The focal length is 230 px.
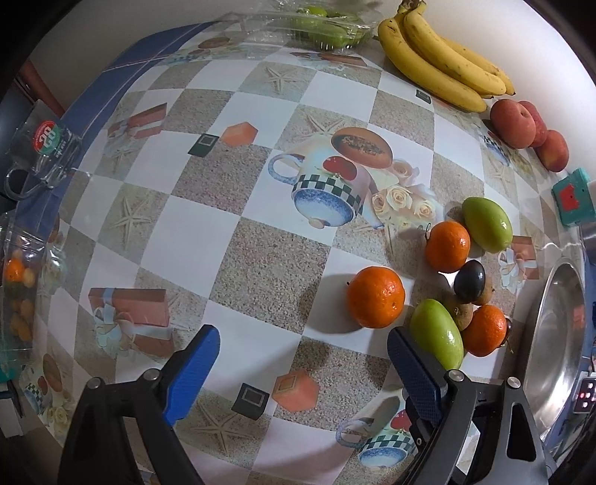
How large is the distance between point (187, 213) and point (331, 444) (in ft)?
0.672

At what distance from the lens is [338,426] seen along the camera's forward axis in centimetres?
13.2

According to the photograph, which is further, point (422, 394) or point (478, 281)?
point (478, 281)

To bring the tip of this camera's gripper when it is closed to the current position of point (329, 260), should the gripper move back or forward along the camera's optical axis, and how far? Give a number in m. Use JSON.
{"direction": "forward", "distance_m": 0.025}

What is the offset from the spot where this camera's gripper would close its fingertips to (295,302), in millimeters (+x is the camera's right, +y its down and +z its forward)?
(-4, -9, 19)

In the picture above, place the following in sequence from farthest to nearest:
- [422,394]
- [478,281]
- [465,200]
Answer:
[465,200]
[478,281]
[422,394]

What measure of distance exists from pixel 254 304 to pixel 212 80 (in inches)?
9.52

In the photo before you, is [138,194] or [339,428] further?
[138,194]

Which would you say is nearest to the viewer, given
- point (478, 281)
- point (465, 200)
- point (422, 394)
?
point (422, 394)

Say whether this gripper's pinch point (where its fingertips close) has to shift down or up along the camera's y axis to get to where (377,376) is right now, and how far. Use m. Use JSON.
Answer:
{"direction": "down", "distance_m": 0.046}

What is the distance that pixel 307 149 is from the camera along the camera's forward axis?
0.556 feet

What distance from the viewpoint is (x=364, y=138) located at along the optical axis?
17.4 cm

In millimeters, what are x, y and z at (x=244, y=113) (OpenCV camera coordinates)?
(-53, -137, 174)

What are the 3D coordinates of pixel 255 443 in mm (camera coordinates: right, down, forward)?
(-34, 133, 128)

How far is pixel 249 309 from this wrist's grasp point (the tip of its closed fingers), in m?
0.038

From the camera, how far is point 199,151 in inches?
6.56

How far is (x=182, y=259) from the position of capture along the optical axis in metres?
0.151

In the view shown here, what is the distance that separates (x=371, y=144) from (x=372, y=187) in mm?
44

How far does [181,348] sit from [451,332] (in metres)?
0.182

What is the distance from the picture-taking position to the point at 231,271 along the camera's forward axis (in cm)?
15.1

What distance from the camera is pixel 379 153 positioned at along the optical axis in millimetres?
172

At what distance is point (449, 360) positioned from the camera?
0.371ft

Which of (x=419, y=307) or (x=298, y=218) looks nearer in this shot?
(x=419, y=307)

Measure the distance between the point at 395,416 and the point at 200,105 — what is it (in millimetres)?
329

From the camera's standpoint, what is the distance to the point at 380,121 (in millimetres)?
177

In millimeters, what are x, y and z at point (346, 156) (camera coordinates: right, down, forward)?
(36, -87, 170)

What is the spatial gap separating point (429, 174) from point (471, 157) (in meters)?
0.077
